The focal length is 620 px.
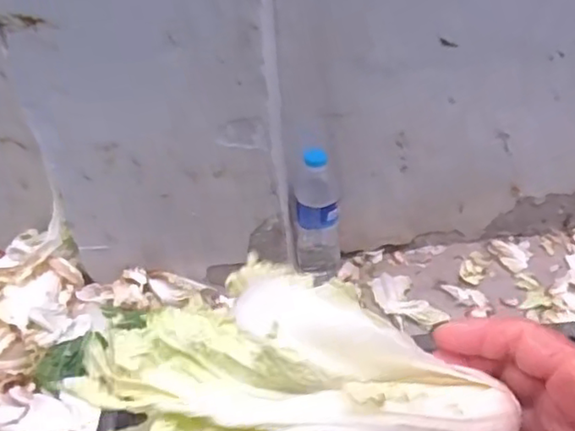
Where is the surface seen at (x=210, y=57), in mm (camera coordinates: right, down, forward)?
(-84, -172, 675)

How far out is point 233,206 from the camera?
782 millimetres

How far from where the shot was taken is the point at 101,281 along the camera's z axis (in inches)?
33.09

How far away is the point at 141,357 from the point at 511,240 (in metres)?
0.87

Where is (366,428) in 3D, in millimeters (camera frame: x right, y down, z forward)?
(29, 78, 223)

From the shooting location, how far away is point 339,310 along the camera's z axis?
0.27 m

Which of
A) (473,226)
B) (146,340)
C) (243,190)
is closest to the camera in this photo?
(146,340)

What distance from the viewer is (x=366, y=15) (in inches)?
30.85

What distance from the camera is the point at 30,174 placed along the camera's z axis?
0.88m

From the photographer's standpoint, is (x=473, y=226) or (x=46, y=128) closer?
(x=46, y=128)

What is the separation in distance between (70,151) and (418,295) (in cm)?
52.4

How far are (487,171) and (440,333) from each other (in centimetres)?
67.3

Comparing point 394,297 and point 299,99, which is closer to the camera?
point 299,99

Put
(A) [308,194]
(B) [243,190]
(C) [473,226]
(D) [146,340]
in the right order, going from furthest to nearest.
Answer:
(C) [473,226] → (A) [308,194] → (B) [243,190] → (D) [146,340]

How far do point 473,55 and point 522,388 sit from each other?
61.3 centimetres

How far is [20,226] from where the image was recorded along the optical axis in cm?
92.3

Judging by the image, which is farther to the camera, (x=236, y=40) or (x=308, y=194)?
(x=308, y=194)

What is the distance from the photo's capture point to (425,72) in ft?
2.72

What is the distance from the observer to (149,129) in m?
0.72

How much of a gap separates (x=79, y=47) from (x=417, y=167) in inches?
19.33

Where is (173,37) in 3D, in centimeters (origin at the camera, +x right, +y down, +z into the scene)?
(-12.1, -19.0, 66.6)

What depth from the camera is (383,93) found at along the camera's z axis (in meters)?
0.84

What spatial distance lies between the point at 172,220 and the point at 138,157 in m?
0.10
